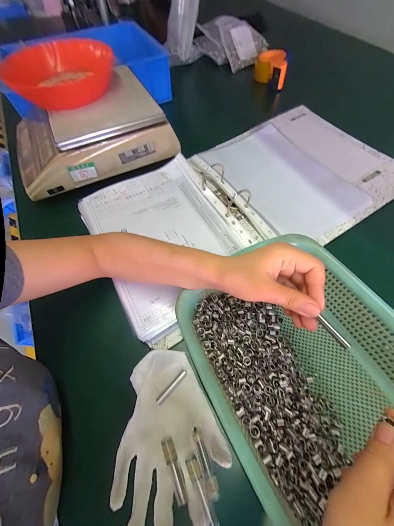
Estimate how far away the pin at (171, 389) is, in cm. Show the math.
Edge pixels: (186, 371), (157, 403)
Actual size: about 5.7 cm
Apparent size = sqrt((186 - 157)^2 + (403 - 371)^2) = 43 px
Focal length: about 220 px
Depth = focal length * actual size / apparent size = 220 * 5.7 / 43 = 29.2 cm
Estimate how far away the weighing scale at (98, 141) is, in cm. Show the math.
Edge pixels: (16, 157), (162, 109)
Actual size: about 34.9 cm
Apparent size = sqrt((162 - 16)^2 + (157 - 109)^2) = 154 px
Depth = focal length * actual size / apparent size = 220 * 34.9 / 154 = 49.9 cm
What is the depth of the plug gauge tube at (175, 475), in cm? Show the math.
Edge pixels: (166, 437), (184, 505)
Actual size: about 7.8 cm
Apparent size = sqrt((184 - 166)^2 + (505 - 437)^2) = 70 px
Depth = focal length * actual size / apparent size = 220 * 7.8 / 70 = 24.5 cm
